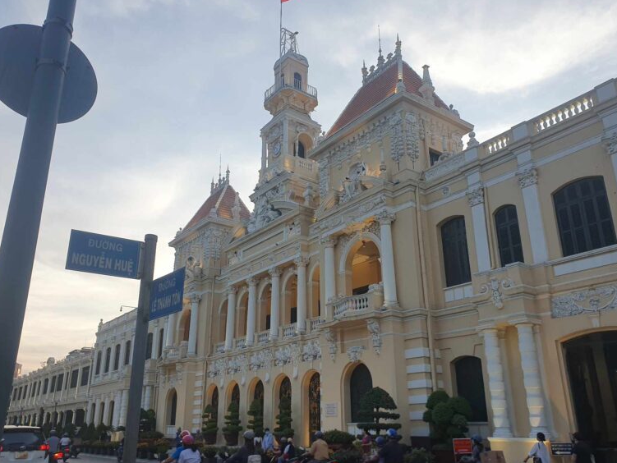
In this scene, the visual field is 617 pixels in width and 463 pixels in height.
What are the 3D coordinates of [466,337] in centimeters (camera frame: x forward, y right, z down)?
(2046, 593, 399)

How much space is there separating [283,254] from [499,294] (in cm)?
1478

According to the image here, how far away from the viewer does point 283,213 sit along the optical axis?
3208 cm

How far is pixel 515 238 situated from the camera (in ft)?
65.2

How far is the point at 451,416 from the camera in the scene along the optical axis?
59.4 ft

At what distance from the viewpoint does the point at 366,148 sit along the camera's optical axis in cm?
2634

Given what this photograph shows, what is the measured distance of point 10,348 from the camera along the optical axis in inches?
145

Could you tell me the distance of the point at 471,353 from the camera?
20108 mm

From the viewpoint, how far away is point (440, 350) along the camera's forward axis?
21300mm

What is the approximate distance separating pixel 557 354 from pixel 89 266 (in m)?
15.5

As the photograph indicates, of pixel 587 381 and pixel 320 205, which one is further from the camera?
pixel 320 205

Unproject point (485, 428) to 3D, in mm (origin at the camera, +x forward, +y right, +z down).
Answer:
(19145, 6195, 6926)

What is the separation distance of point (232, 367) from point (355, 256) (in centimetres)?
1036

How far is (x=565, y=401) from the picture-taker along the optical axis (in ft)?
55.0

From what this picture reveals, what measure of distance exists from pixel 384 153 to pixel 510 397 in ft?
39.3

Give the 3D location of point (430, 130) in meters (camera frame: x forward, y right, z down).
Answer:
(25.42, 5.75, -4.77)

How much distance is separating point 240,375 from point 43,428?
1344 inches

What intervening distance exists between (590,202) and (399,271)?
7732 millimetres

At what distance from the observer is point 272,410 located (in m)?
28.7

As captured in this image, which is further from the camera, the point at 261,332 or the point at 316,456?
the point at 261,332

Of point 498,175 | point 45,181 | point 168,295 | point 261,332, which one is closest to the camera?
point 45,181

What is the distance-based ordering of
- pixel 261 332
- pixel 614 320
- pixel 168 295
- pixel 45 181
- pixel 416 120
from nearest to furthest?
pixel 45 181 < pixel 168 295 < pixel 614 320 < pixel 416 120 < pixel 261 332

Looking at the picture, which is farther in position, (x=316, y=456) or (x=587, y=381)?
(x=587, y=381)
